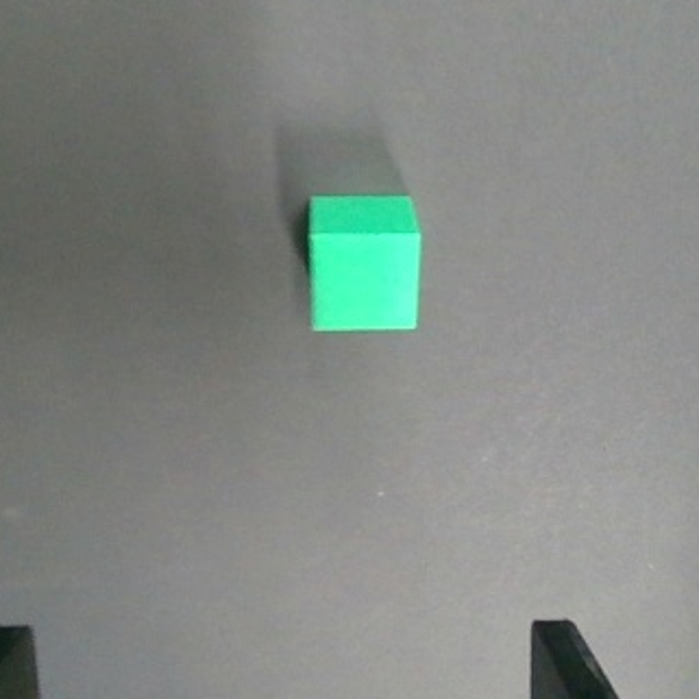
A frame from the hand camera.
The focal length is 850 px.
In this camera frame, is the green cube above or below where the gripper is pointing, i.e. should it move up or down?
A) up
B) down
A) up

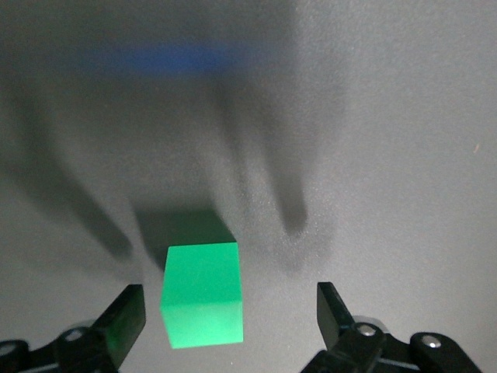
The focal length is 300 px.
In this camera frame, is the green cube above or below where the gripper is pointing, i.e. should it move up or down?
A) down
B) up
B) up

